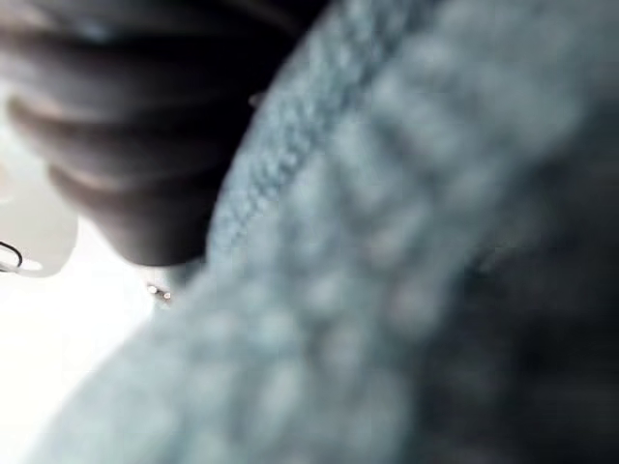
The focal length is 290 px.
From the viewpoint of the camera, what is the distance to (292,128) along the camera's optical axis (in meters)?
0.078

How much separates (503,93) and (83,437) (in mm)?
96

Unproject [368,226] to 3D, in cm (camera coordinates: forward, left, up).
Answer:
(6.4, -1.5, 0.4)

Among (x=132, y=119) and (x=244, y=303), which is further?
(x=132, y=119)

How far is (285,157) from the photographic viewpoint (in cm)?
7.7

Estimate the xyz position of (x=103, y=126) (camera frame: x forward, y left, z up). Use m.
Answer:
(0.078, 0.053, 0.031)

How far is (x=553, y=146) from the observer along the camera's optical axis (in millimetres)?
46

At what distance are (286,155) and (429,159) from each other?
0.035 metres

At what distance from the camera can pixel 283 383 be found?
0.041 metres

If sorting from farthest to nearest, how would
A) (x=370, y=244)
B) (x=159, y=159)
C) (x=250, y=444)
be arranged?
(x=159, y=159), (x=370, y=244), (x=250, y=444)

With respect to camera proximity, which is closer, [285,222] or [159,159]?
[285,222]

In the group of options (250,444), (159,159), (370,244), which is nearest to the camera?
(250,444)

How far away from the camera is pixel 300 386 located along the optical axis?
0.040 m

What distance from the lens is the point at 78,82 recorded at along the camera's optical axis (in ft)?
0.319

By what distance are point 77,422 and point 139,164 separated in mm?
65

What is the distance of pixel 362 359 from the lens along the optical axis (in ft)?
0.176

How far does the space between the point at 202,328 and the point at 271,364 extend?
0.015m

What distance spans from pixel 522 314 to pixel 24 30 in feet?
0.508

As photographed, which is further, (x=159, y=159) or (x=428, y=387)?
(x=159, y=159)

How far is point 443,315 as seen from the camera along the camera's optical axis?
0.051m

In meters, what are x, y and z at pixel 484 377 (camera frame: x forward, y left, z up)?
(0.045, -0.028, -0.021)

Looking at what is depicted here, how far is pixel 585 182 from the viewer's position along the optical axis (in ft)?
0.140

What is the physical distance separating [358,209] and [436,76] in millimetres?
34
